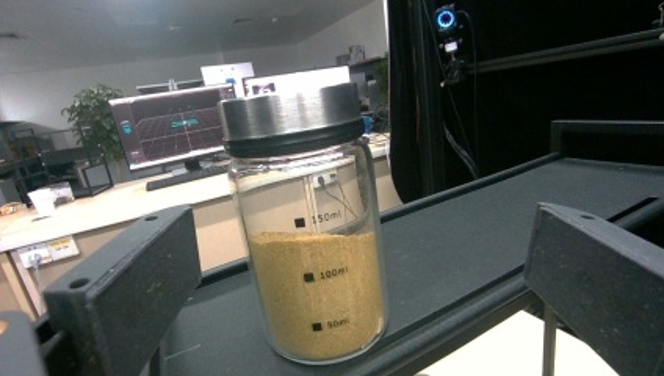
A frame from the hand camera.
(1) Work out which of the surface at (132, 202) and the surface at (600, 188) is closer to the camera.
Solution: The surface at (600, 188) is in front.
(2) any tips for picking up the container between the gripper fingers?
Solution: Grip the smooth glass body gently but firmly and keep it upright.
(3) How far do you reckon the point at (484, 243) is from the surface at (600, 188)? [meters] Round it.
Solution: Close to 0.13 m.
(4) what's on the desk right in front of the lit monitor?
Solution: a dark keyboard
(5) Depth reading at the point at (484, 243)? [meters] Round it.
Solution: That's 0.21 m.
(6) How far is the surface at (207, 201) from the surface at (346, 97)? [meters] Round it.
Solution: Around 1.36 m.
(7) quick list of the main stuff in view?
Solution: glass jar of tan granules, gripper fingers, monitor, keyboard, desk, plant, chair, camera with blue ring light
